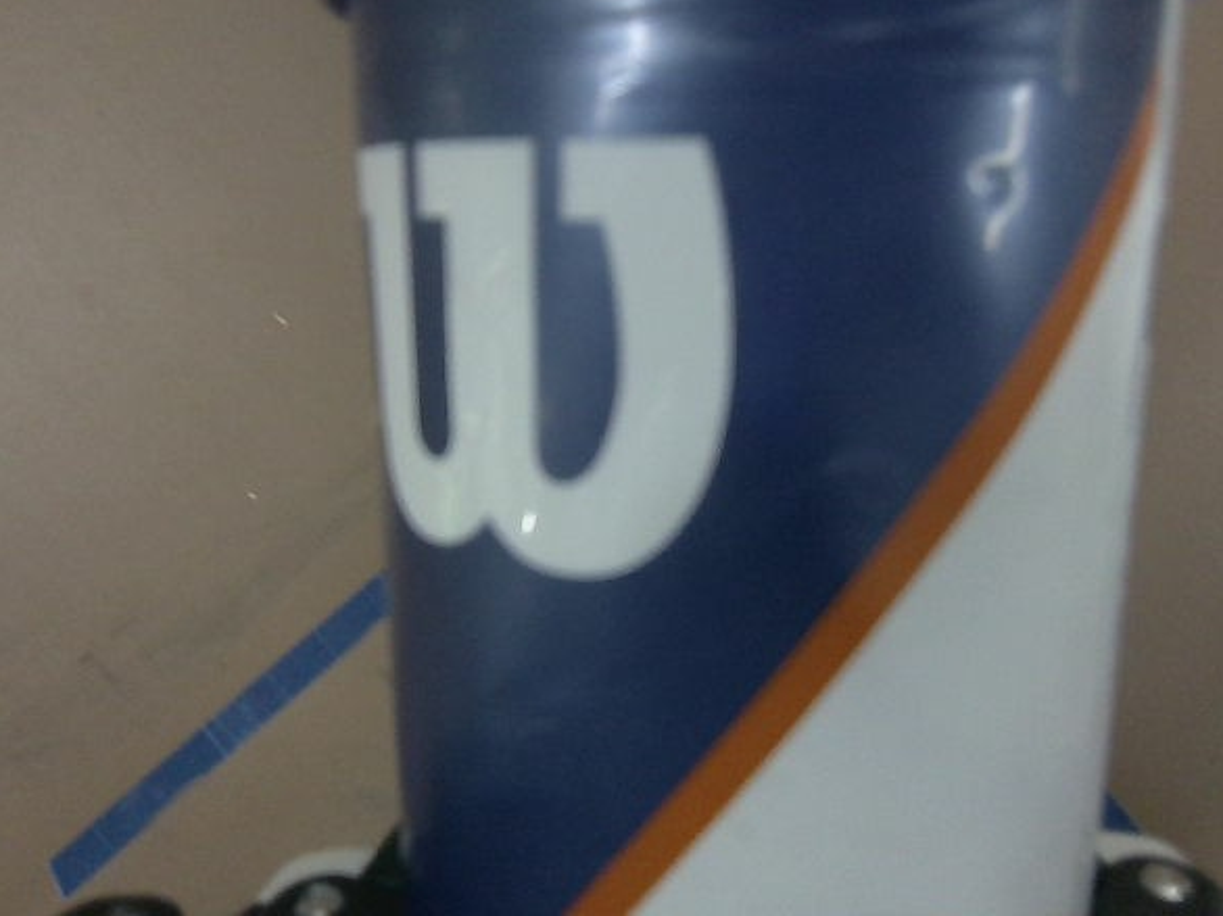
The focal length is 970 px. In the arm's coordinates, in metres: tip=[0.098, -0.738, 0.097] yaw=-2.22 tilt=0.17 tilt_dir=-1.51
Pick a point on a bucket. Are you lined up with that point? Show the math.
Bucket: pixel (760, 215)
Going straight down, the gripper lands at: (634, 638)
Offset right in the image: about -0.010 m, ignoring height (the point only appears right of the landing spot because of the viewpoint)
Offset up in the image: about 0.073 m
Image right, in the arm's axes = (cos(yaw), sin(yaw)) = (cos(-2.22), sin(-2.22)) = (-0.605, -0.797)
Image up, in the arm's axes = (-sin(yaw), cos(yaw)) = (0.797, -0.605)
Move = offset right * image right + offset up * image up = -0.010 * (-0.605, -0.797) + 0.073 * (0.797, -0.605) = (0.064, -0.036) m
Target = tip + move = (0.098, -0.738) + (0.064, -0.036) = (0.162, -0.774) m
Distance to move = sqrt(0.064^2 + (-0.036)^2) = 0.073 m
Lined up (within 0.02 m)? 0.073 >= 0.02, so no
